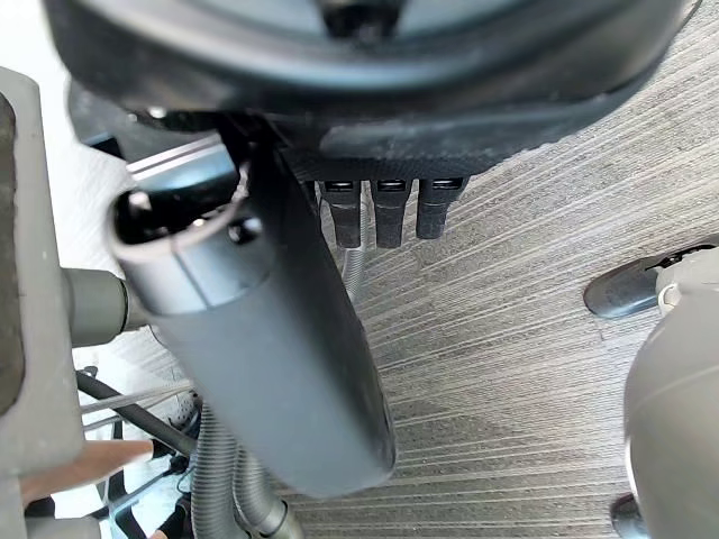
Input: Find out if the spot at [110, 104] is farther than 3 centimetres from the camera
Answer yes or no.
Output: Yes.
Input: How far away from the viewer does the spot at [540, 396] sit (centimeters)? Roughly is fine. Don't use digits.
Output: Sixty centimetres.
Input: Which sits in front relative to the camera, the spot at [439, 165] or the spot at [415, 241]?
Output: The spot at [439, 165].
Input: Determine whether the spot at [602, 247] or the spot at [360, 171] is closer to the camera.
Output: The spot at [360, 171].
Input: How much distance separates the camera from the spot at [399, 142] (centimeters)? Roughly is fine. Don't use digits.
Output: Six centimetres.
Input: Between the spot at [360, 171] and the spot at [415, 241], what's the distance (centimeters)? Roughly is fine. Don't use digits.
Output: Sixty-four centimetres.
